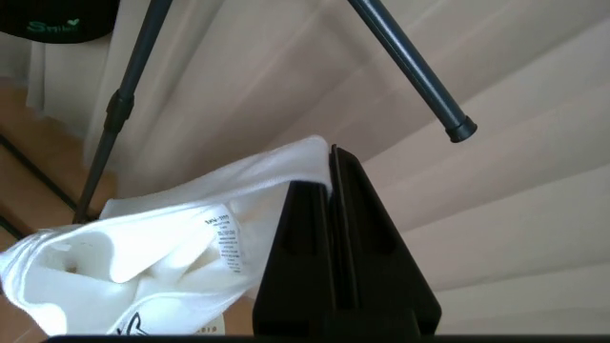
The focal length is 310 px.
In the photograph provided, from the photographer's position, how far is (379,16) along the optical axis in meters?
0.271

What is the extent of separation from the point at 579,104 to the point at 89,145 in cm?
143.6

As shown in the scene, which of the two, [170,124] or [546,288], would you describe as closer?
[546,288]

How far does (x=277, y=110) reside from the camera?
69.9 cm

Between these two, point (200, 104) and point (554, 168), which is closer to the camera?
point (554, 168)

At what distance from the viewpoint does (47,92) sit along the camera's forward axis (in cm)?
104.3

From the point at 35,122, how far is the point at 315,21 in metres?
1.169

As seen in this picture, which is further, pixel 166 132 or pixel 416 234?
pixel 166 132

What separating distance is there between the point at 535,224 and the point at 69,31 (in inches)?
38.55

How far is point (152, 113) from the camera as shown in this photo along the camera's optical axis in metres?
0.939

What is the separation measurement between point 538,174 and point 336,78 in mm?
372

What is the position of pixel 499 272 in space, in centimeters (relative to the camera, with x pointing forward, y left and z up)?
(62.9, -40.4, -20.7)

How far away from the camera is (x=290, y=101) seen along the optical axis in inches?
26.21

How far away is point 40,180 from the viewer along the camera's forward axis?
107.1 cm

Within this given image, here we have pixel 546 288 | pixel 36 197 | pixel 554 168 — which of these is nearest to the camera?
pixel 554 168

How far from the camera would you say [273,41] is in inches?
24.31

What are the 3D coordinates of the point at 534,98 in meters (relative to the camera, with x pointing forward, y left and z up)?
(0.440, -0.332, 0.105)

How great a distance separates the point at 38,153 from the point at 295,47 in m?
1.071

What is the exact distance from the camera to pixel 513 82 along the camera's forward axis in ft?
1.450

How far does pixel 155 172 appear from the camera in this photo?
1081mm

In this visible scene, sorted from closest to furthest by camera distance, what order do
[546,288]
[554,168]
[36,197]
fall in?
1. [554,168]
2. [546,288]
3. [36,197]

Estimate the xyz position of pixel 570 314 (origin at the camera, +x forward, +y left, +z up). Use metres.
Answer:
(0.603, -0.527, -0.281)

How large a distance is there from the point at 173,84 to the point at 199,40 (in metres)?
0.175
